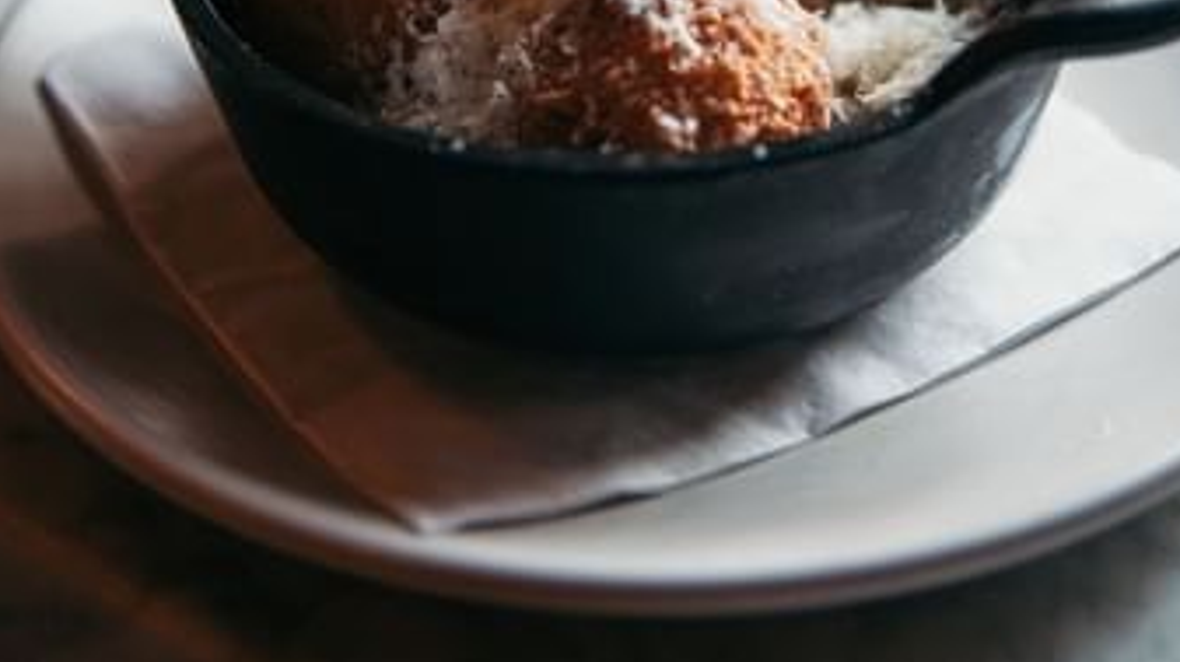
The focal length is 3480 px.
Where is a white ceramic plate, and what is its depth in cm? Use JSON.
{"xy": [821, 492], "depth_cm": 46.9}
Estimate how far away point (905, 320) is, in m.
0.497
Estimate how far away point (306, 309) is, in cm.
49.9
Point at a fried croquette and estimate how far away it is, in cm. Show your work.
Location: (677, 64)
Edges: (530, 71), (824, 50)
Apparent size = √((824 - 530)² + (71 - 50)²) = 295 px
Physical size ≈ 4.0 cm
Distance from the camera = focal length × physical size / apparent size = 3480 × 4.0 / 295 = 47.2 cm
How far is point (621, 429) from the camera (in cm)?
47.6
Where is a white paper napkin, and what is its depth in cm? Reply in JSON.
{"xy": [579, 408], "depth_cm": 48.0}
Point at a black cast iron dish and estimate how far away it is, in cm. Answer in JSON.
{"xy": [653, 211], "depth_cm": 45.7}
